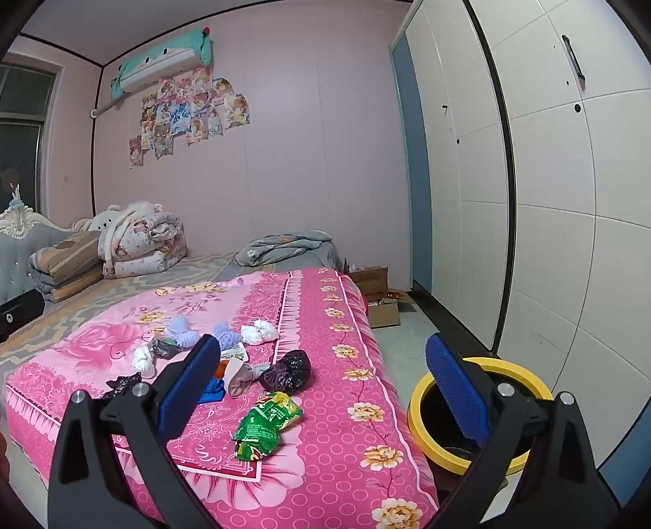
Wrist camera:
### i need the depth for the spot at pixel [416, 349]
about 1357 millimetres

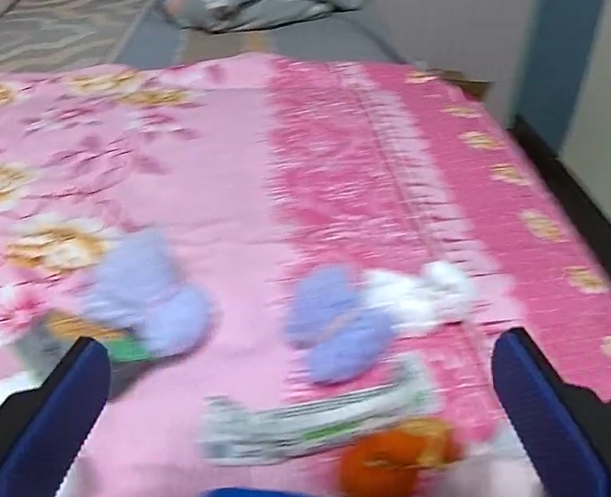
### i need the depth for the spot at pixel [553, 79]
about 1457 millimetres

